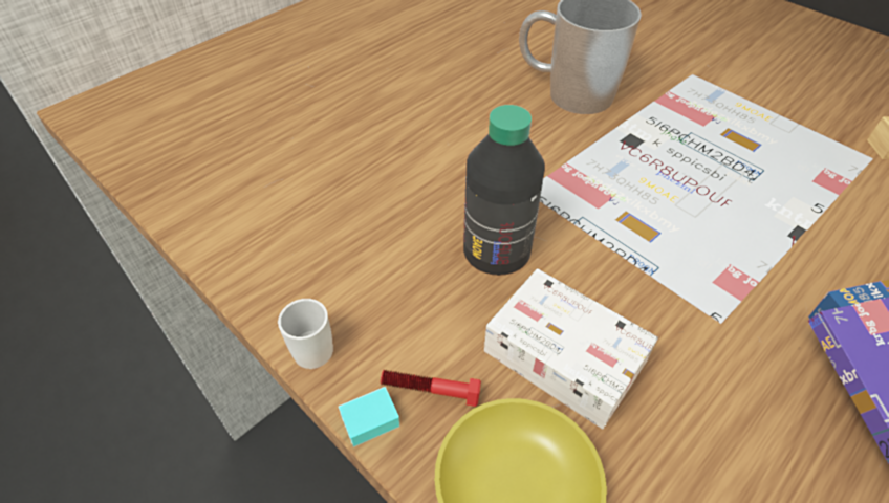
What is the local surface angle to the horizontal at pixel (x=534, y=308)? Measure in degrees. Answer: ~0°
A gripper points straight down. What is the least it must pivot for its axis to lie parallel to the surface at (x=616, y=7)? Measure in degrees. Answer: ~1°
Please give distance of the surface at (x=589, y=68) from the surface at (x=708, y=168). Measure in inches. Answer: ~6 inches
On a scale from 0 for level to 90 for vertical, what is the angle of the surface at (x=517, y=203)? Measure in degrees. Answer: ~90°
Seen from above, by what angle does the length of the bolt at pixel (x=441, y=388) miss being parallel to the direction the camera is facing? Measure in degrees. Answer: ~80°
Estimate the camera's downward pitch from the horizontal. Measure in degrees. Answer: ~49°
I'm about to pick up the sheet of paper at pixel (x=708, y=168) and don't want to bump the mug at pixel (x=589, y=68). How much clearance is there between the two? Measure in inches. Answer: ~1 inch
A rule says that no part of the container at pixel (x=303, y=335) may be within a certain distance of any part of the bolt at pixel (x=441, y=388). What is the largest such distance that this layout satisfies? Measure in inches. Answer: ~2 inches
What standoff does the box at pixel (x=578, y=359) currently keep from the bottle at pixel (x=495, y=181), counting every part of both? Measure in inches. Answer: ~1 inch
